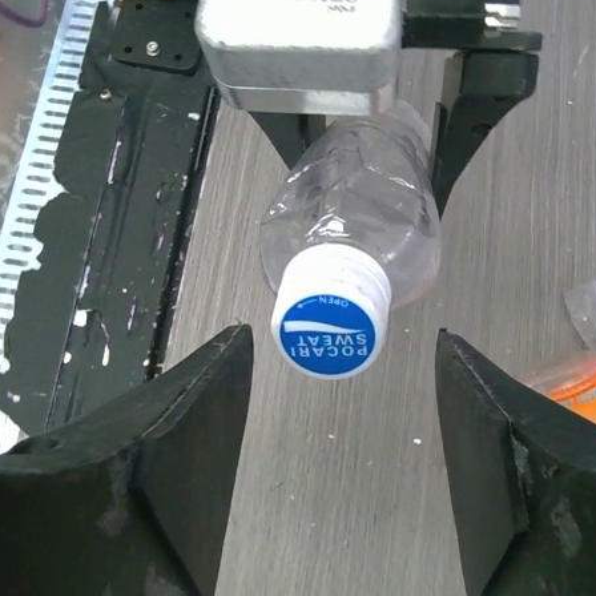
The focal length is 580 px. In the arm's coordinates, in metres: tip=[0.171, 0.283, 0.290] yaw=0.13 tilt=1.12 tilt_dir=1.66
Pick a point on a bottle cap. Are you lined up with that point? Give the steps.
Bottle cap: at (334, 290)
Going straight down, the gripper lands at: (339, 343)
Gap right in the picture ≈ -0.001 m
Gap up in the picture ≈ 0.012 m
Picture right, in the arm's axes = (cos(yaw), sin(yaw)) = (cos(0.13), sin(0.13)) = (0.992, 0.130)
Picture up, in the arm's axes = (-sin(yaw), cos(yaw)) = (-0.130, 0.992)
Move = gap right × picture right + gap up × picture up = -0.001 × (0.992, 0.130) + 0.012 × (-0.130, 0.992) = (-0.003, 0.012) m
Goal = tip + move = (0.171, 0.283) + (-0.003, 0.012) = (0.168, 0.295) m
Length of the move = √((-0.003)² + 0.012²) = 0.012 m
Lined up (within 0.02 m)? 0.012 < 0.02, so yes
